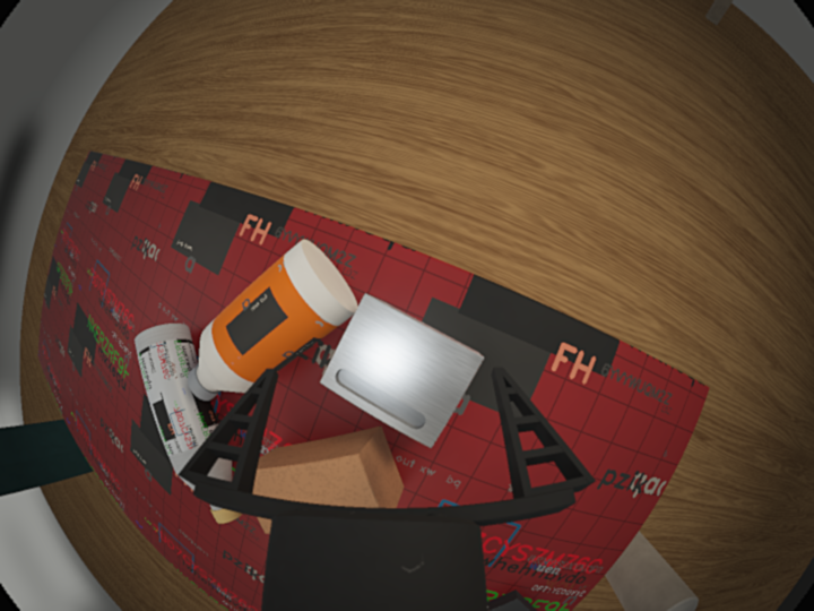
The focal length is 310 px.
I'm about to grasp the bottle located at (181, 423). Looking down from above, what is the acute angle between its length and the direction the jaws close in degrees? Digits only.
67
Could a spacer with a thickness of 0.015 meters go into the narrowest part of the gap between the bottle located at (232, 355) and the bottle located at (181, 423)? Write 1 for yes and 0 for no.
0
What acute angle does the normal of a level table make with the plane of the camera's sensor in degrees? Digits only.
80
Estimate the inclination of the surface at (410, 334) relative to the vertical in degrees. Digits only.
90
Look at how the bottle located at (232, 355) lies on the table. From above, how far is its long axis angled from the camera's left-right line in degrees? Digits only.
35
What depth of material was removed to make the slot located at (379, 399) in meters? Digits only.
0.006
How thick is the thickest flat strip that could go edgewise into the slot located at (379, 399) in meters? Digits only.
0.011
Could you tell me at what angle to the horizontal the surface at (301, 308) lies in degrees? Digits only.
31
